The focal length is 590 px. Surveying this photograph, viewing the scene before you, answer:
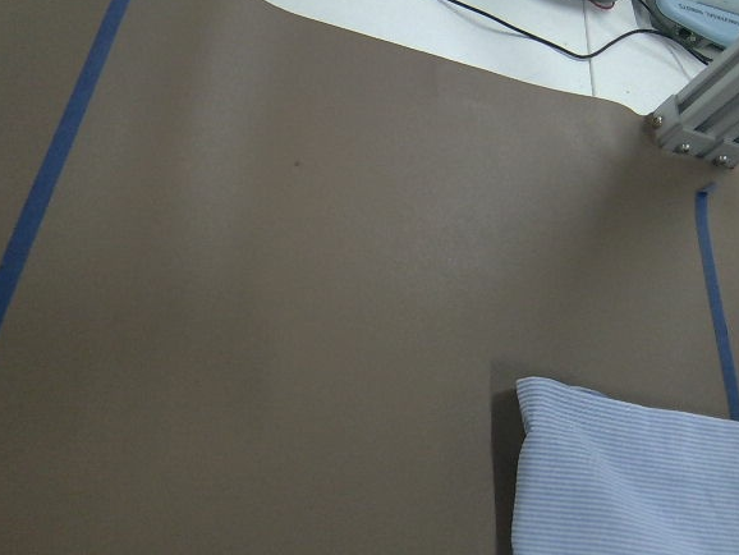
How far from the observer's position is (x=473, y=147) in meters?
0.378

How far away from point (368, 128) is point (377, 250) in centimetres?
8.3

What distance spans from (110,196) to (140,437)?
0.122m

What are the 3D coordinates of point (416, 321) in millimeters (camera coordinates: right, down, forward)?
(25, 23, 315)

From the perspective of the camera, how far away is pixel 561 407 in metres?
0.304

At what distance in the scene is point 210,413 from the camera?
266 millimetres

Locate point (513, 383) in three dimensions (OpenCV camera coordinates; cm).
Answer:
(7.6, 5.6, 31.8)

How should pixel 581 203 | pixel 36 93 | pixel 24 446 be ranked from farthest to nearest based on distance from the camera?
pixel 581 203
pixel 36 93
pixel 24 446

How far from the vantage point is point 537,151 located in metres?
0.392

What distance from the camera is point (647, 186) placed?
0.406 metres

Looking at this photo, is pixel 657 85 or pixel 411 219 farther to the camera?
pixel 657 85

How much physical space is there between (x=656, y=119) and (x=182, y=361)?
14.07 inches

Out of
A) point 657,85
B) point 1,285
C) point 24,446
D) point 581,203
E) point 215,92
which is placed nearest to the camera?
point 24,446

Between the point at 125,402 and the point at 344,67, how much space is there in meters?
0.240

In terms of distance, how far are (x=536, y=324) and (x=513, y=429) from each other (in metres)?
0.062

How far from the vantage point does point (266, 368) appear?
0.925 ft

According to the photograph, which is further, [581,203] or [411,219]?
[581,203]

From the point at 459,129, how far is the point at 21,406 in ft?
0.937

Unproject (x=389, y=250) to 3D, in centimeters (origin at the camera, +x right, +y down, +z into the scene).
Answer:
(1.1, -1.5, 32.9)

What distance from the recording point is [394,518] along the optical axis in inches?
10.65

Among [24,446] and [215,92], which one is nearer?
[24,446]

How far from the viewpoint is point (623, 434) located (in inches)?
12.37

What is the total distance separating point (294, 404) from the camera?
0.279 metres
